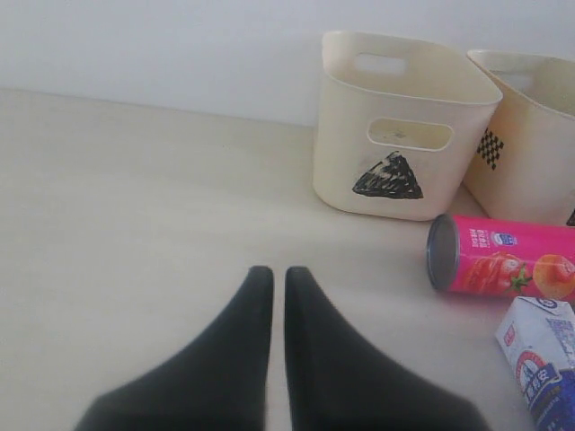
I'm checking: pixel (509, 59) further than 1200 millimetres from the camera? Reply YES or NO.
NO
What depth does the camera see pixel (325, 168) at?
474 millimetres
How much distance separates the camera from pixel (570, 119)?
407 millimetres
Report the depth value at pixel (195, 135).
621 millimetres
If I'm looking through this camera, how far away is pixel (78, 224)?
429 millimetres
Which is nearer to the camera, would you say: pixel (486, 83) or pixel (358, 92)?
pixel (358, 92)
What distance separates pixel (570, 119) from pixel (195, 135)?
441 millimetres
